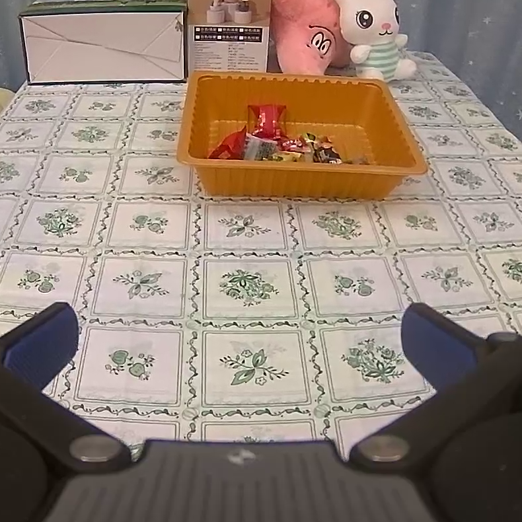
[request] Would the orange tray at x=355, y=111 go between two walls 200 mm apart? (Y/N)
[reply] N
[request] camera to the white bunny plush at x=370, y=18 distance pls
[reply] ~73.7 cm
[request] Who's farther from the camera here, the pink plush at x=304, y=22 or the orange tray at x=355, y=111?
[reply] the pink plush
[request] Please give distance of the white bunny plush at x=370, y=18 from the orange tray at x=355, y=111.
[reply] ~18.2 cm
